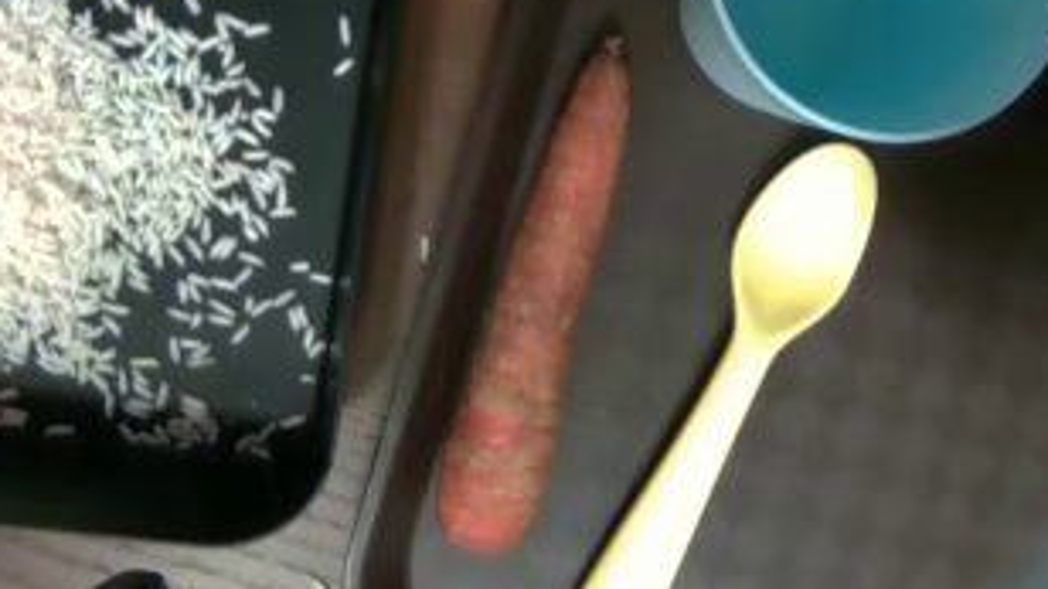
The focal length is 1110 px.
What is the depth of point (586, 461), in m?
0.295
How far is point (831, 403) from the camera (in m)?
0.306
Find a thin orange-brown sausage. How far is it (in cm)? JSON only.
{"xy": [501, 451], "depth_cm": 26.8}
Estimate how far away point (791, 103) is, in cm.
21.7
